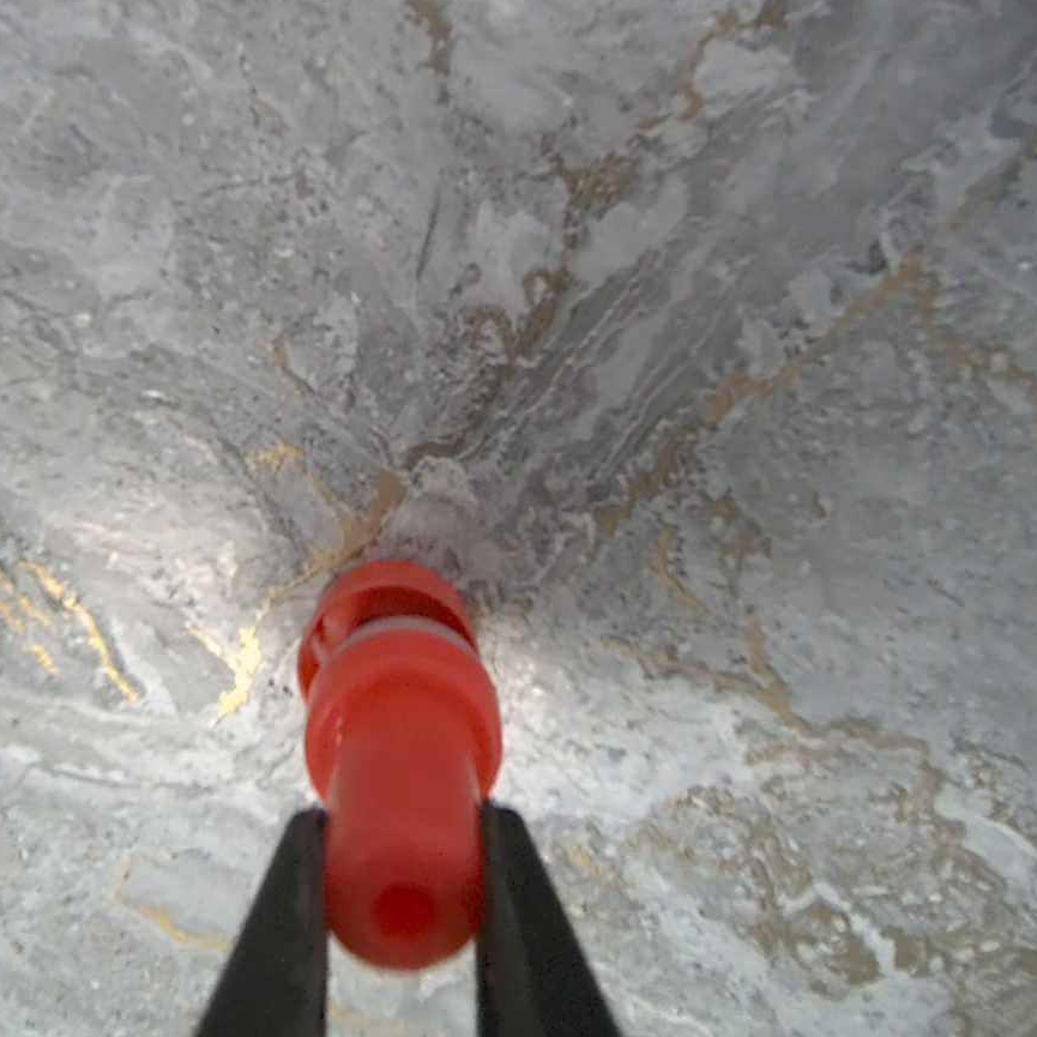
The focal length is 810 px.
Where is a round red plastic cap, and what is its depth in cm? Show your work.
Pixel: (403, 736)
Endpoints: (388, 563), (422, 967)
Size in the image = √((422 - 388)² + (967 - 563)²) = 405 px
Real size ≈ 4.8 cm
Distance from the camera = focal length · real size / size in the image = 810 · 4.8 / 405 = 9.6 cm
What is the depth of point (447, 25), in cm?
10.2
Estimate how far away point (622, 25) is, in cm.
10.2
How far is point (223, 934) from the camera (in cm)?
13.6
